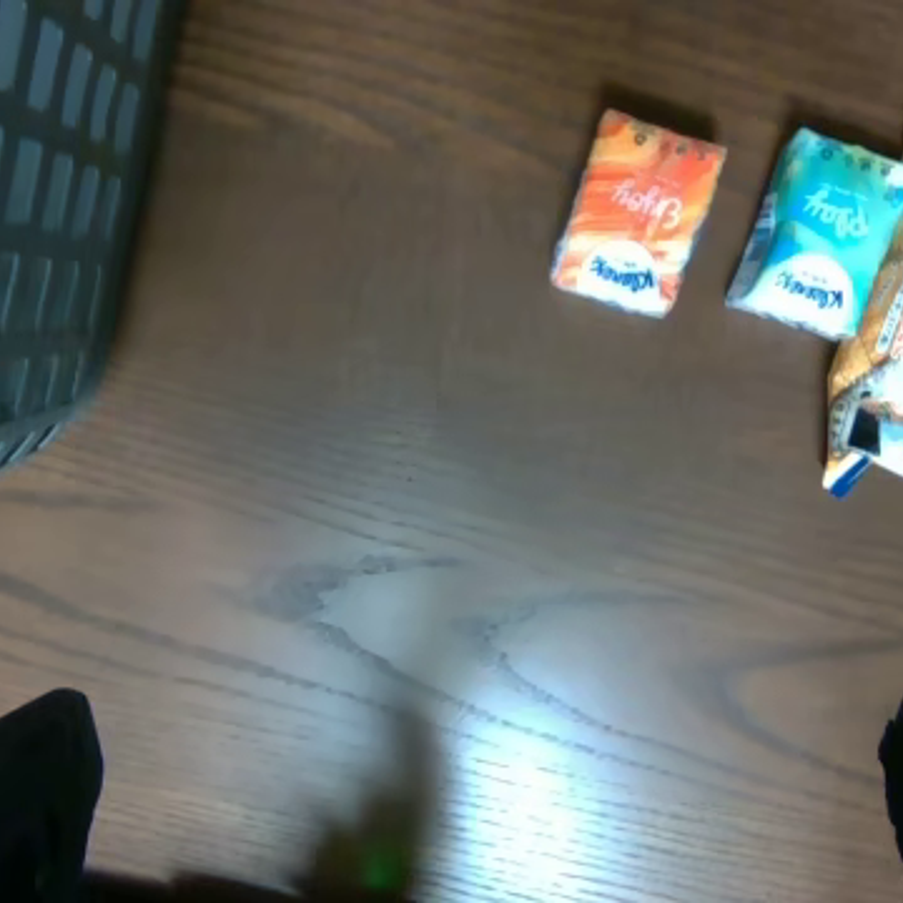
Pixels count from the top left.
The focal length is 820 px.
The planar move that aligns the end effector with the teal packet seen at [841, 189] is 144 mm to the right and 24 mm up.
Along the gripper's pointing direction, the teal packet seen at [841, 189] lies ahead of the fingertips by 269 mm.
